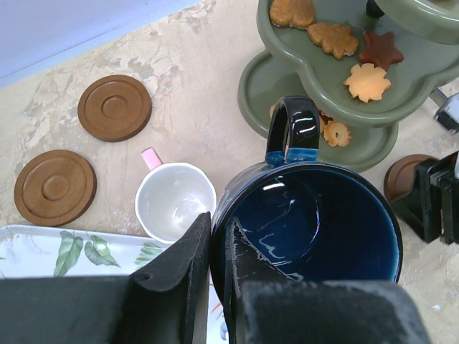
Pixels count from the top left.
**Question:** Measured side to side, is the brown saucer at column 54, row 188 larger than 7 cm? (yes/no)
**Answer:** Yes

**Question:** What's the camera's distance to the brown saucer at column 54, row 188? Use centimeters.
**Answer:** Maybe 39.0 cm.

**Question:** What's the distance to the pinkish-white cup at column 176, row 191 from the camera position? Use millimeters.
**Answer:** Depth: 317 mm.

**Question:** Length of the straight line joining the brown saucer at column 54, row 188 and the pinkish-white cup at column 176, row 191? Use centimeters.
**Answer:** Roughly 20.0 cm in a straight line.

